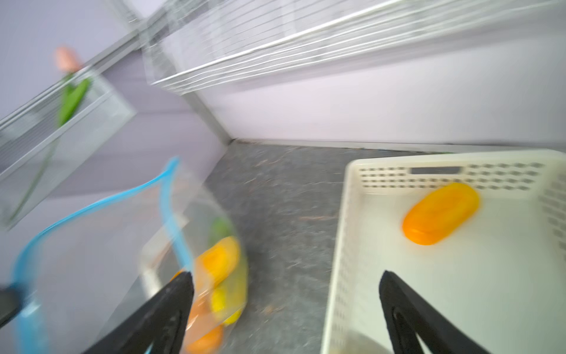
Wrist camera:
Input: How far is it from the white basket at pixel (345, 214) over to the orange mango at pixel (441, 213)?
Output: 12.8 centimeters
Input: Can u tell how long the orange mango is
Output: 11.5 centimeters
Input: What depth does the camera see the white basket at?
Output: 31.3 centimeters
